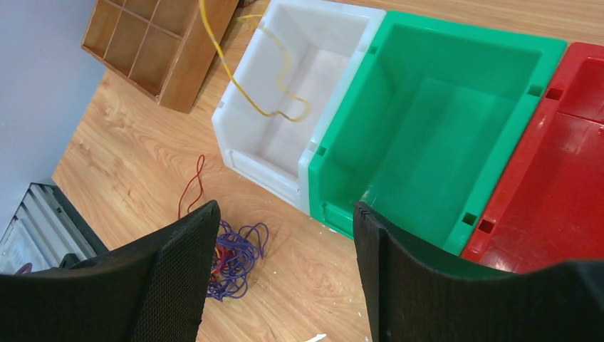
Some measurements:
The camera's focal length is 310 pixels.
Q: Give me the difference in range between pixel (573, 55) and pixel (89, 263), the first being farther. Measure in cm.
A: 10.5 cm
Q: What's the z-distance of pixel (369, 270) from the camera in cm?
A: 11.5 cm
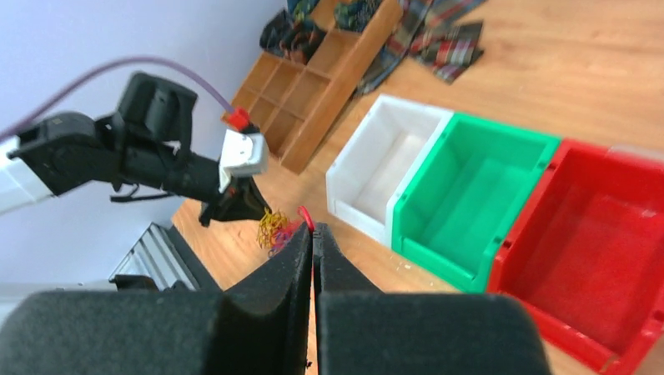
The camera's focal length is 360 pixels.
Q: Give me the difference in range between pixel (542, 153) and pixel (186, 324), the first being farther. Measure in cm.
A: 32.5 cm
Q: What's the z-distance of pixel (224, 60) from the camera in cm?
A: 77.3 cm
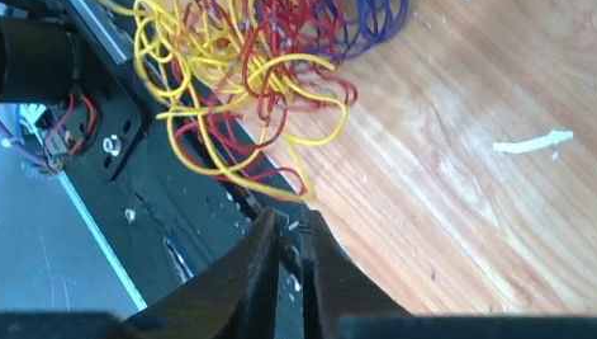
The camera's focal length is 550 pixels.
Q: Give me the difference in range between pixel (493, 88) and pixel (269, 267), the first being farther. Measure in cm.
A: 11.6 cm
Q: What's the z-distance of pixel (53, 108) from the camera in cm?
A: 43.5 cm
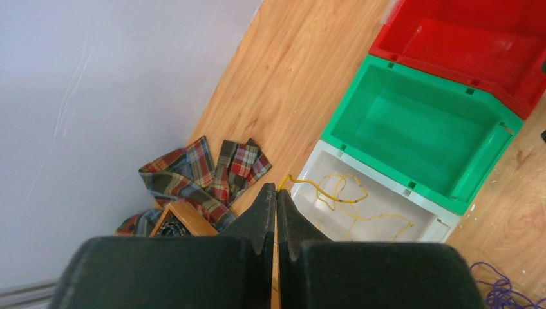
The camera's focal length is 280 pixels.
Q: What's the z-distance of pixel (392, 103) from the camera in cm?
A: 39.5 cm
